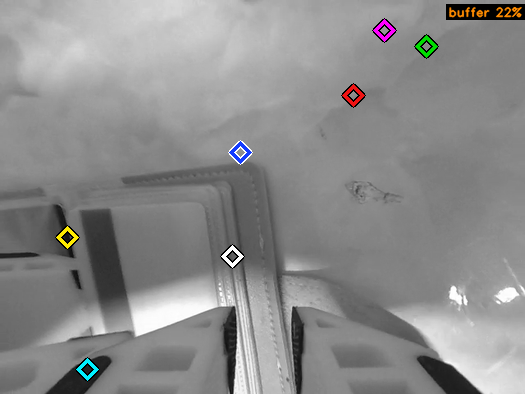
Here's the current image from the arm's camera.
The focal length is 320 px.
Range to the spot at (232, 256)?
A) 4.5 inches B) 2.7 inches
A

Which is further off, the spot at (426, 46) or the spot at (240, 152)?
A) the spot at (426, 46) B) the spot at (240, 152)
B

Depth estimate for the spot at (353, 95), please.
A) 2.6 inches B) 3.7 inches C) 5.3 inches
B

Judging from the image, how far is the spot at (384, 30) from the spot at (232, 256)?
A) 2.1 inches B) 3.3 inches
B

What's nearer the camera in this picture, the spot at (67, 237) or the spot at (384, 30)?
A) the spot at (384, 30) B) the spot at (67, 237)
A

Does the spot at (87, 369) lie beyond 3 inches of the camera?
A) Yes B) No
B

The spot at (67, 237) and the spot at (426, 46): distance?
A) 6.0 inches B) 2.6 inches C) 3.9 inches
A

